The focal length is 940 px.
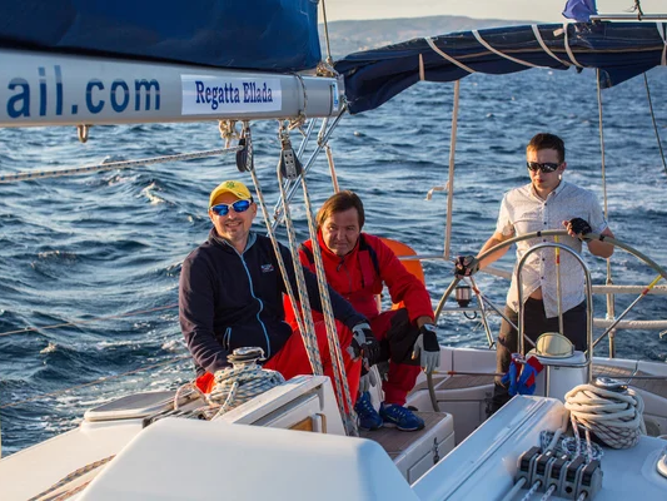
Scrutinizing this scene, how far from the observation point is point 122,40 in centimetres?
170

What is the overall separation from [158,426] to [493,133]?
2237 centimetres

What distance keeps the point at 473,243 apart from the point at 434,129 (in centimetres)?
1256

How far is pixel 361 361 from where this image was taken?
10.5ft

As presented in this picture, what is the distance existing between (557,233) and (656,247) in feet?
28.3

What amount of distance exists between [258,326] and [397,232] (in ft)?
25.8

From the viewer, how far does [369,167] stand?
53.0 ft

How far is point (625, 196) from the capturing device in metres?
14.6

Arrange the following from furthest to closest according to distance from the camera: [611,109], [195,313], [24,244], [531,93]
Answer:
1. [531,93]
2. [611,109]
3. [24,244]
4. [195,313]

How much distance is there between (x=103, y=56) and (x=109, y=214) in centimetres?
1000

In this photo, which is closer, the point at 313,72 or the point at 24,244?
the point at 313,72

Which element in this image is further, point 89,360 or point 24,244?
point 24,244

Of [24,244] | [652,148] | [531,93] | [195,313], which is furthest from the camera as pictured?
[531,93]

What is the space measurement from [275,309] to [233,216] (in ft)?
1.25

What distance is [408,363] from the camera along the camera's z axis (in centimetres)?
360

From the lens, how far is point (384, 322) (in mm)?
3725

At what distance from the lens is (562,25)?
413 centimetres

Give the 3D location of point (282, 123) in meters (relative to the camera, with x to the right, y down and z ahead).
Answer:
(-0.14, -0.35, 2.56)

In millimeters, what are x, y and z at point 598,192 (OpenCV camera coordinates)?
(4044, -887, 14247)

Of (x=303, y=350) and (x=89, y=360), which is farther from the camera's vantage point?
(x=89, y=360)

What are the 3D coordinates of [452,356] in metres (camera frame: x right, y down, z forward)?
(0.62, 0.55, 4.86)

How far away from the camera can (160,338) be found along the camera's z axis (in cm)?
707

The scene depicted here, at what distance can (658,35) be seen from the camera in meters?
3.97
